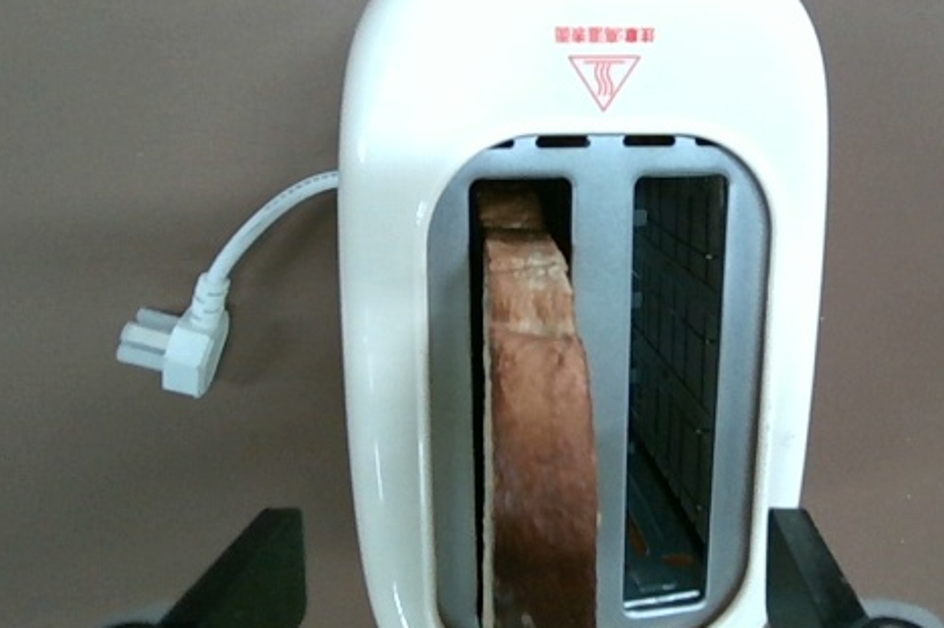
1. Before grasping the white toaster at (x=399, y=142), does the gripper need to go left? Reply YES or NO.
YES
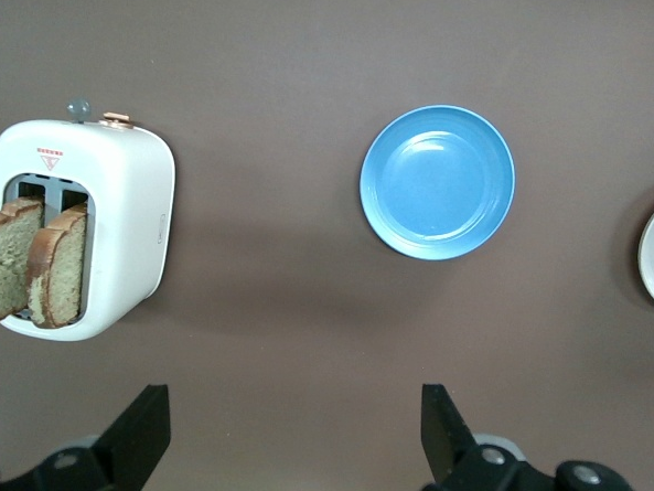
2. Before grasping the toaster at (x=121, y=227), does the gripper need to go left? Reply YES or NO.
YES
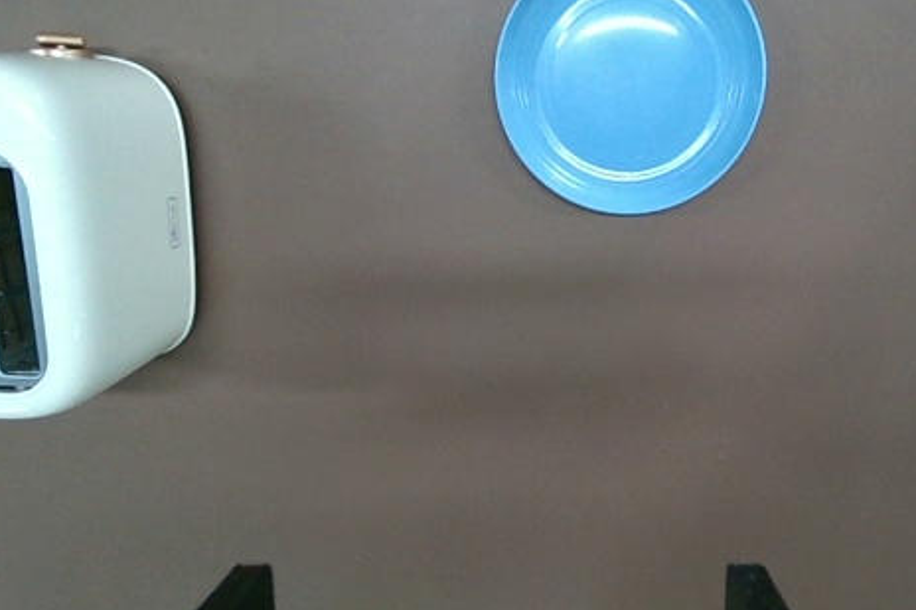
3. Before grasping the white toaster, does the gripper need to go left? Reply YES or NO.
YES
